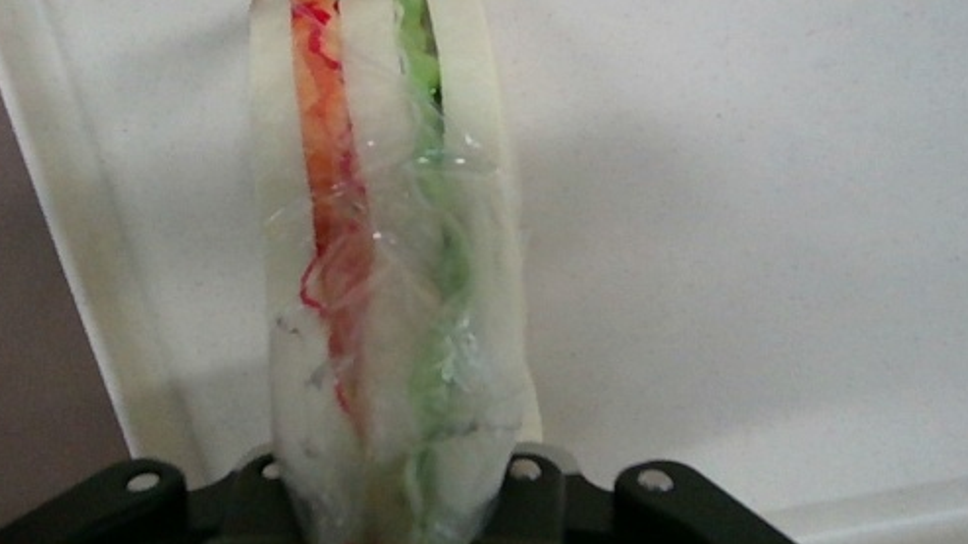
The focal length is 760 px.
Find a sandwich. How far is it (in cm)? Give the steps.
Location: (377, 273)
Edge pixels: (268, 294), (518, 276)
Apparent size = sqrt((518 - 268)**2 + (294 - 276)**2) = 251 px
Real size ~ 4.1 cm
Depth = focal length * real size / apparent size = 760 * 4.1 / 251 = 12.4 cm
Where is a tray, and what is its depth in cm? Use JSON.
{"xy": [790, 77], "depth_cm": 18.0}
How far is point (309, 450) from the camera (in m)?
0.11
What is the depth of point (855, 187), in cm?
18.5
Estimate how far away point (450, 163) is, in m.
0.14
